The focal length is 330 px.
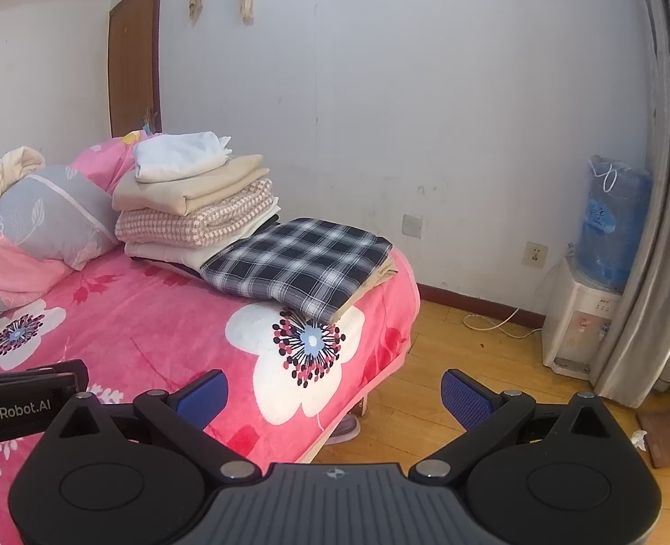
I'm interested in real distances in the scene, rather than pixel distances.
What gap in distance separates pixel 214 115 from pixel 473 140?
1.36 metres

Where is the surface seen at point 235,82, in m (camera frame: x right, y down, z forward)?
(-0.512, -0.999, 1.493)

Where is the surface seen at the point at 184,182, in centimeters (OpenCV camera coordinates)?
(-24.4, -14.9, 49.5)

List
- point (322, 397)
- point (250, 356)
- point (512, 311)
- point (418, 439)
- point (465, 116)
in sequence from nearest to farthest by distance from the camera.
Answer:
point (250, 356) → point (322, 397) → point (418, 439) → point (465, 116) → point (512, 311)

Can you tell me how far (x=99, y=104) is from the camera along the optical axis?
205.4cm

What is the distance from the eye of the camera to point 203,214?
0.51 metres

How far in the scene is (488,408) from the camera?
91mm

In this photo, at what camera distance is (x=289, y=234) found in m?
0.60

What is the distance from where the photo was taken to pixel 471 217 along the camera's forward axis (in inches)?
49.30

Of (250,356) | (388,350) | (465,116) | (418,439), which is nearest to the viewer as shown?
(250,356)

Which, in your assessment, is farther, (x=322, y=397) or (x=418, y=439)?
(x=418, y=439)

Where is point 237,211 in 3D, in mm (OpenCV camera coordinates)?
(-175, -111, 580)

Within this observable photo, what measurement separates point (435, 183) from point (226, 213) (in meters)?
0.96

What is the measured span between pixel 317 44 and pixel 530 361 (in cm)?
156.5

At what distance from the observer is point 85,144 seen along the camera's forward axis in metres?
2.07

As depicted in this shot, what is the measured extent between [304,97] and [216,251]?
1115 millimetres

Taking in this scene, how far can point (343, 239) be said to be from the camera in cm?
58.7

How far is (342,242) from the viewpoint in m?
0.58

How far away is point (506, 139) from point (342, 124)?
0.68 meters

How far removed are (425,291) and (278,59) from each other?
4.224 ft

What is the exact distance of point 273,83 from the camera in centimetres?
140.7

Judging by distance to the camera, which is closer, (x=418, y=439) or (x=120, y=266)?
(x=120, y=266)

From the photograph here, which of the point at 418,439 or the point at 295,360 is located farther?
the point at 418,439
